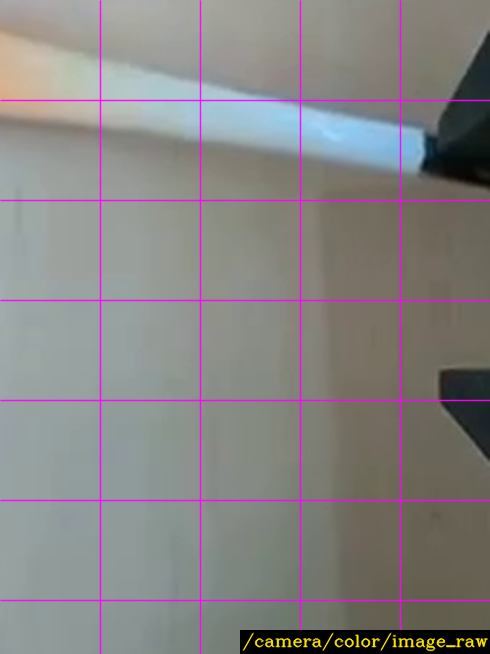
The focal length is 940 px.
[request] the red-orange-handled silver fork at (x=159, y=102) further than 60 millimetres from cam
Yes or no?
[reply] Yes
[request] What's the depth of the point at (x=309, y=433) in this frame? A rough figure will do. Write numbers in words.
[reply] One hundred twenty-one millimetres
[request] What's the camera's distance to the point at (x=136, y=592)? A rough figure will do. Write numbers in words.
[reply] One hundred twenty-two millimetres
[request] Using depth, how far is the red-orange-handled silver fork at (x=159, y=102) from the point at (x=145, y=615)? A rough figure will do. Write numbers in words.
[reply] Sixty-five millimetres
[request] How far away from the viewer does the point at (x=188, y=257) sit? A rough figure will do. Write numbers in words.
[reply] One hundred twenty millimetres
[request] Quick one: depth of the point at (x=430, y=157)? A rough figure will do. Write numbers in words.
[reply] One hundred nineteen millimetres
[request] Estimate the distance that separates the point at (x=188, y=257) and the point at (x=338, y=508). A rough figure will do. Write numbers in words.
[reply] Thirty-seven millimetres
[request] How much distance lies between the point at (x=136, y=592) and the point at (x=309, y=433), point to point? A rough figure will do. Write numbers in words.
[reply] Thirty millimetres
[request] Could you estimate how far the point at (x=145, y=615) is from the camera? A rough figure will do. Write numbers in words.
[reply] One hundred twenty-two millimetres
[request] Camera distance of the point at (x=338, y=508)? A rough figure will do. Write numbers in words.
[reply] One hundred twenty-one millimetres
